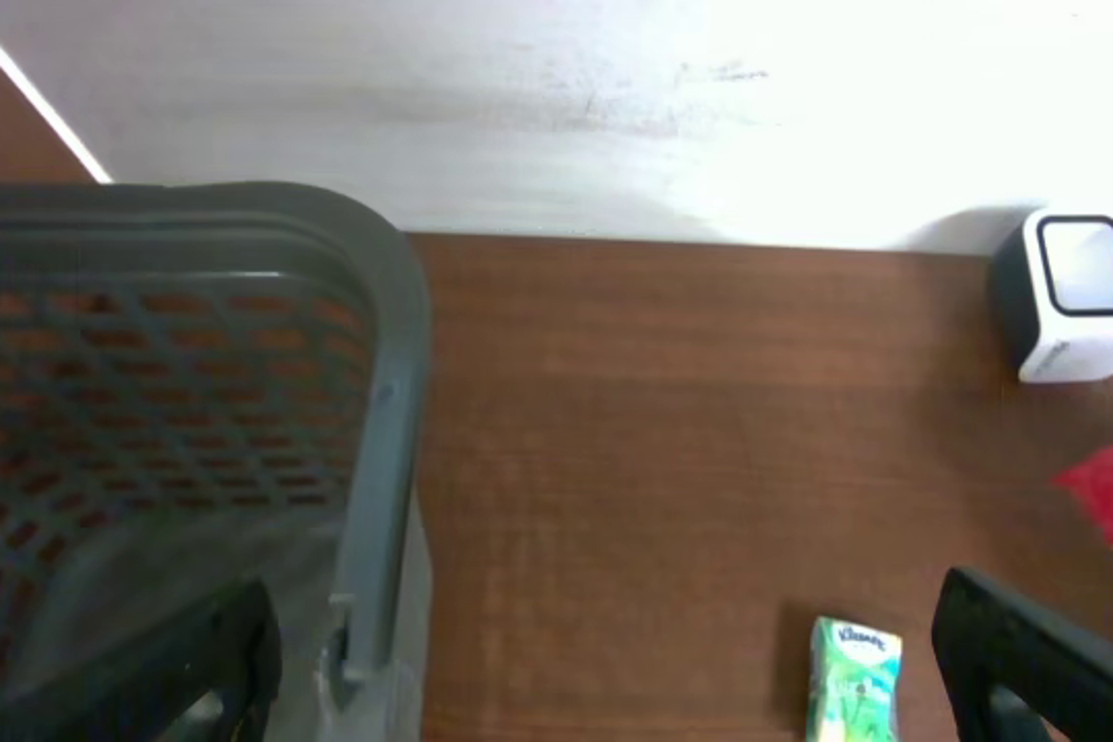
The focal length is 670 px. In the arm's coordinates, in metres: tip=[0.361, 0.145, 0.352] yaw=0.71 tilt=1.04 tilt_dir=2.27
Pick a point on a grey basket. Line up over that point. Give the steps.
Grey basket: pixel (188, 322)
Going straight down, the gripper lands: below the picture
Offset right in the picture ≈ -0.174 m
Offset up in the picture ≈ 0.147 m
Picture right, in the arm's axes = (cos(yaw), sin(yaw)) = (cos(0.71), sin(0.71)) = (0.758, 0.652)
Picture up, in the arm's axes = (-sin(yaw), cos(yaw)) = (-0.652, 0.758)
Move = offset right · picture right + offset up · picture up = -0.174 · (0.758, 0.652) + 0.147 · (-0.652, 0.758) = (-0.228, -0.002) m
Target = tip + move = (0.361, 0.145) + (-0.228, -0.002) = (0.133, 0.143) m
Distance to move = √((-0.228)² + (-0.002)²) = 0.228 m
Lined up already (within 0.02 m)? 0.228 ≥ 0.02, so no
